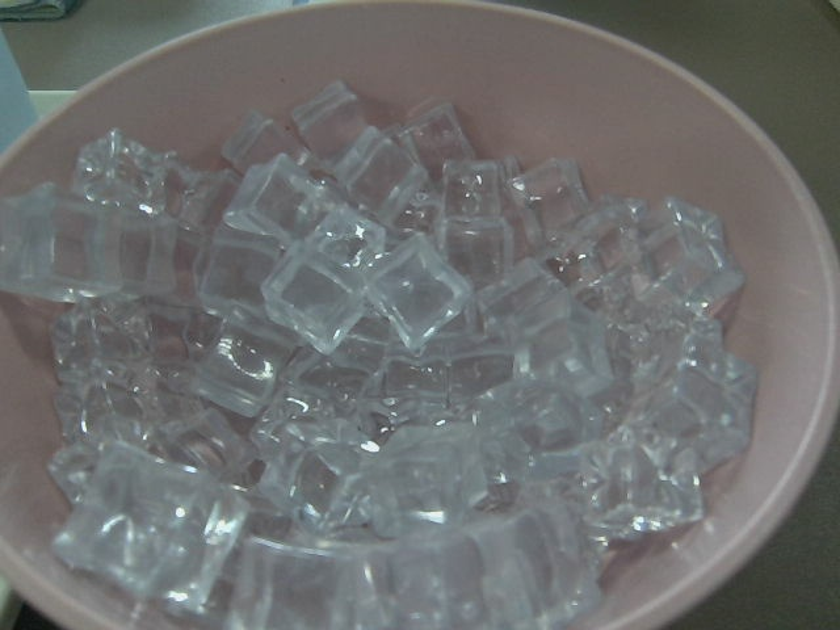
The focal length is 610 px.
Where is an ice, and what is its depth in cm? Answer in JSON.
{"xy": [415, 289], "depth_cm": 18.8}
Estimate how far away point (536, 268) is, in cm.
19.3
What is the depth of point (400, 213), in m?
0.211
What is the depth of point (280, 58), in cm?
20.8
